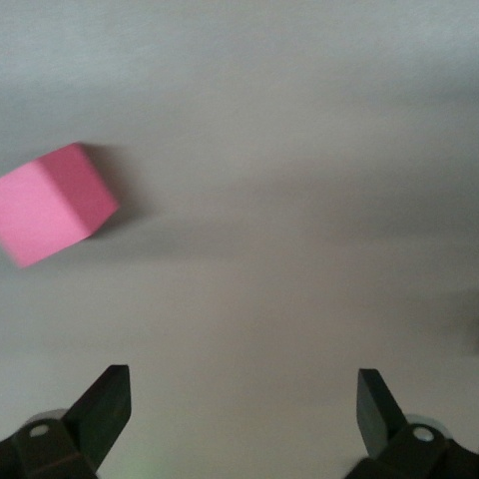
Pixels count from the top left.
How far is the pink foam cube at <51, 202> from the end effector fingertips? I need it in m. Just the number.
0.183

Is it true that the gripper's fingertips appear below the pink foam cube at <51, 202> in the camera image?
yes

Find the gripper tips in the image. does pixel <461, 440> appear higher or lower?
lower

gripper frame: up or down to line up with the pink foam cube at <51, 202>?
up

